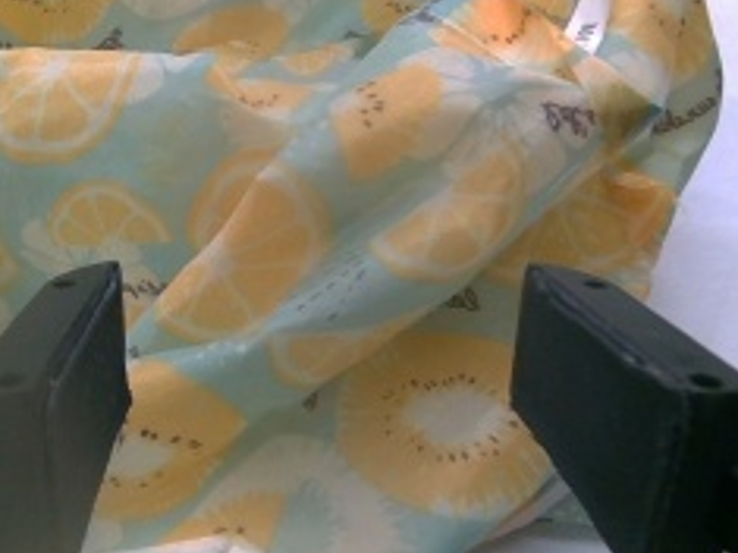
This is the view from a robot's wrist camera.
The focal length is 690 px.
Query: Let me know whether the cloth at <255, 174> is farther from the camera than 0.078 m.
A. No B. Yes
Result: B
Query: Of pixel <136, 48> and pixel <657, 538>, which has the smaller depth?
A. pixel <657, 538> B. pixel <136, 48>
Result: A
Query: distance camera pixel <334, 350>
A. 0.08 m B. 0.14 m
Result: B
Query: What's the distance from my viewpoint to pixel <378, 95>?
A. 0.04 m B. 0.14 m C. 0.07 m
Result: B
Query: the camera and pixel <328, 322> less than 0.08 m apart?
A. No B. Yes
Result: A
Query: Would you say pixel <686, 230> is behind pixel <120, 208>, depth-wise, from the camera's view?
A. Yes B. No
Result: A
